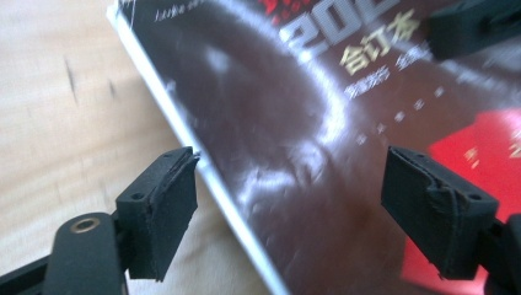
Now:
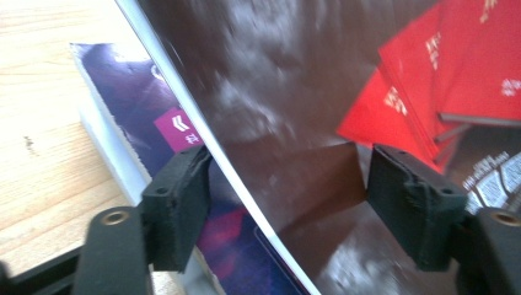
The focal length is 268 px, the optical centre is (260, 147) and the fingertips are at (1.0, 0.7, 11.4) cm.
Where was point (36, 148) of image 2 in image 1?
[117, 93]
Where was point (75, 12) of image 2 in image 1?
out of view
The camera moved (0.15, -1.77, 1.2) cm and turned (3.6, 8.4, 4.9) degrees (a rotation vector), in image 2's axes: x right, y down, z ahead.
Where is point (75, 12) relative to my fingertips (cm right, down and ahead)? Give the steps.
In image 1: out of view, so can't triangulate
Estimated depth: about 21.5 cm
Right of the camera: about -15.1 cm
Down from the camera: about -11.0 cm
From the fingertips = (right, down, depth) - fingertips = (-15.1, -11.0, 21.5) - (1.0, 0.7, 11.4) = (-16.1, -11.7, 10.1) cm
Is that point where the fingertips would close? no
